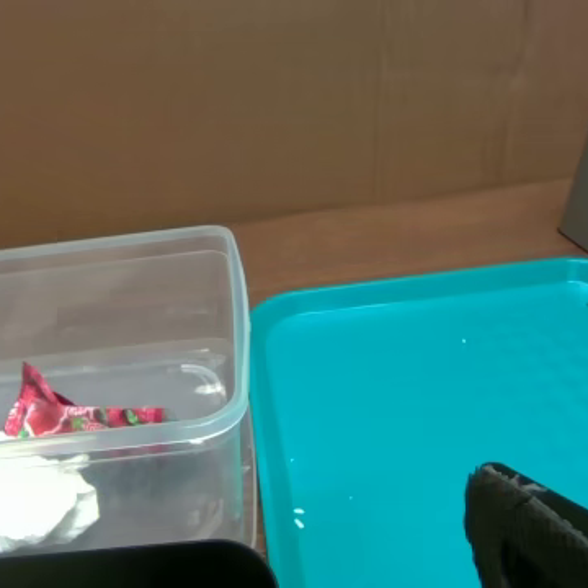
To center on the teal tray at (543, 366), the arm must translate right.
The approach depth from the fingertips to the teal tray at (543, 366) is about 22 centimeters.
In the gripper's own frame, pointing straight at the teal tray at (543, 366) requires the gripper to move down.
